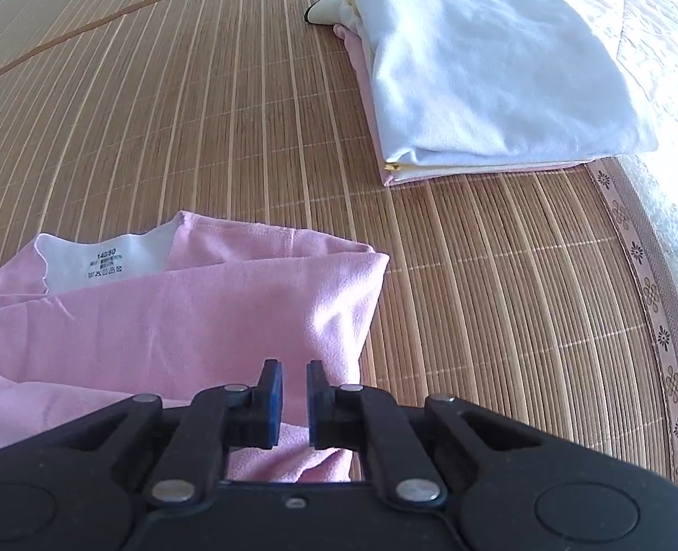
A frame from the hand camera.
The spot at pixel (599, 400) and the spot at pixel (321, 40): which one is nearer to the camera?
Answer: spot at pixel (599, 400)
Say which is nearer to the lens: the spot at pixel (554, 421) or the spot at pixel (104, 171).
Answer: spot at pixel (554, 421)
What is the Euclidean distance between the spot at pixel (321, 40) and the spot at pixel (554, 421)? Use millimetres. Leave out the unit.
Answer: 380
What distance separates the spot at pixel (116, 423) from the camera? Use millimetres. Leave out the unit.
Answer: 78
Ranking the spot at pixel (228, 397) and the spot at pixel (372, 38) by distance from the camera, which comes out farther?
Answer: spot at pixel (372, 38)
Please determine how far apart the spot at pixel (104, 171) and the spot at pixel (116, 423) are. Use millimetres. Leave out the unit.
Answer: 318
